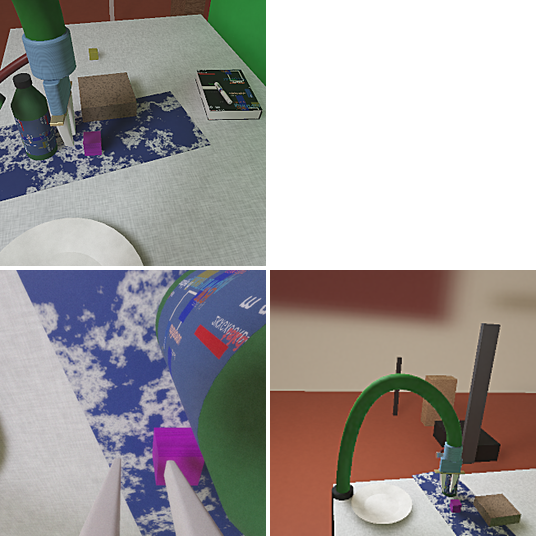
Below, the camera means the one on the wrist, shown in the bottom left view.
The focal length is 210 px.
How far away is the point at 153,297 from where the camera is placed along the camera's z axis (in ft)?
0.441

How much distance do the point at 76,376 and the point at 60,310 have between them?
0.048m

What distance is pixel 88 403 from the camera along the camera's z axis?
0.175 metres

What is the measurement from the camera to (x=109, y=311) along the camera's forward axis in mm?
137

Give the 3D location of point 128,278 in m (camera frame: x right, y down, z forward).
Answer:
(-0.003, -0.075, 0.128)

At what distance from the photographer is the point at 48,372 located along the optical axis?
0.531 feet

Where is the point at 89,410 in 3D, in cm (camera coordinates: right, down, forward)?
(-3.9, 0.7, 18.0)

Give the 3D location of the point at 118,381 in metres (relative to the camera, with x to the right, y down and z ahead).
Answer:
(-0.012, -0.017, 0.165)

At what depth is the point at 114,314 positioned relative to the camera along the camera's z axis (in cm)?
13.9

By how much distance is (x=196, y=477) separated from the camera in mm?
175

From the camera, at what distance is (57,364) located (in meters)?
0.158

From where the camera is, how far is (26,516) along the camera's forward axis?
279 millimetres

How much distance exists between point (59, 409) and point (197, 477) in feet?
0.428

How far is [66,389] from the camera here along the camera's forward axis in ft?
0.560
